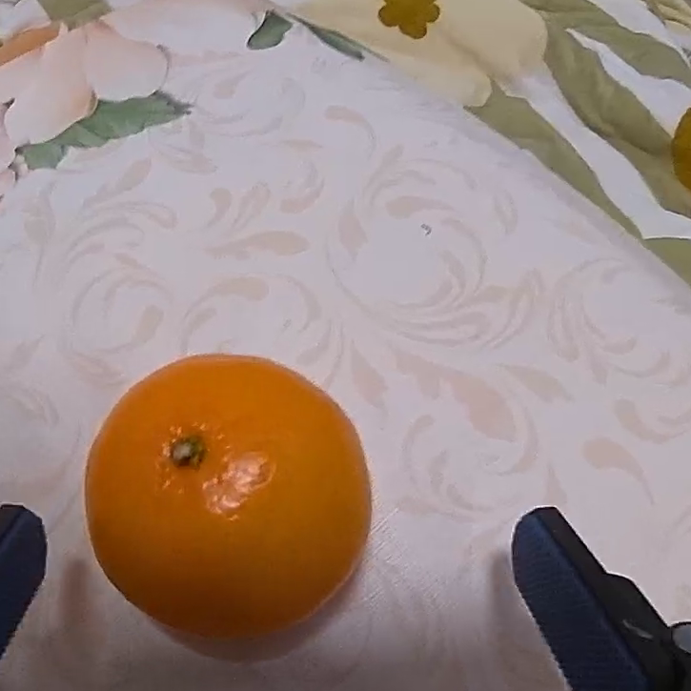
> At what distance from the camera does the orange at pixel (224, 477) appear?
The orange at pixel (224, 477) sits about 9.7 centimetres away.
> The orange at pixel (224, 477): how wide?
About 5.5 centimetres, judging by the image.
